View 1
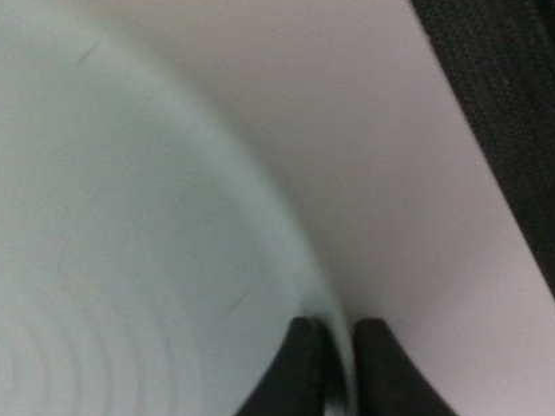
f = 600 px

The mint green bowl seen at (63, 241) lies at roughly 0.12 metres from the camera.
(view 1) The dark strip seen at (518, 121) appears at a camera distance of 0.73 metres.
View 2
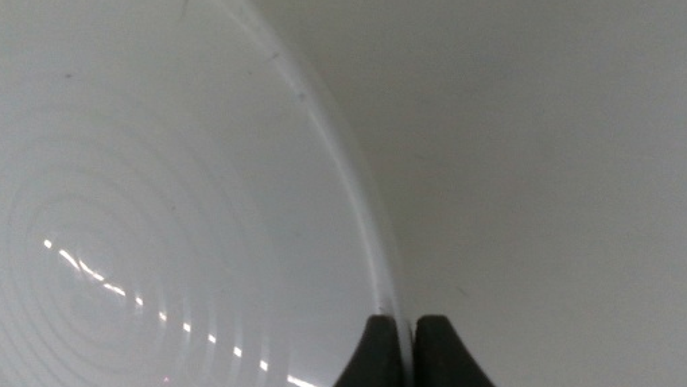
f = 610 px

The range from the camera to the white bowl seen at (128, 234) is 0.17 metres.
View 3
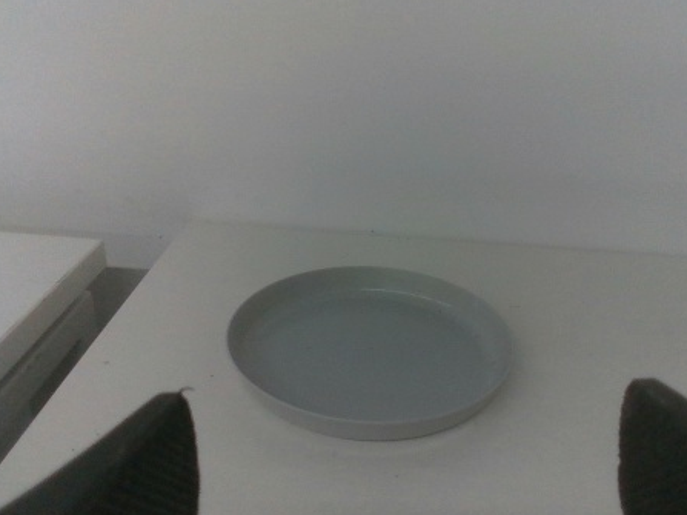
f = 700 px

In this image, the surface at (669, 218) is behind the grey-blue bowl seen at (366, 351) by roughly 0.15 metres.
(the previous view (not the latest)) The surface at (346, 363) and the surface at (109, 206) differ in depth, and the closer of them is the surface at (346, 363).
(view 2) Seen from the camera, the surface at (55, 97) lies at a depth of 0.17 metres.
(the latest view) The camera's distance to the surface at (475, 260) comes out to 0.60 metres.
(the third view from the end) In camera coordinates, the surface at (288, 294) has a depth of 0.13 metres.
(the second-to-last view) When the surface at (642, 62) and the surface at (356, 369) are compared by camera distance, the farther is the surface at (642, 62).
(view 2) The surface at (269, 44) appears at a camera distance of 0.18 metres.
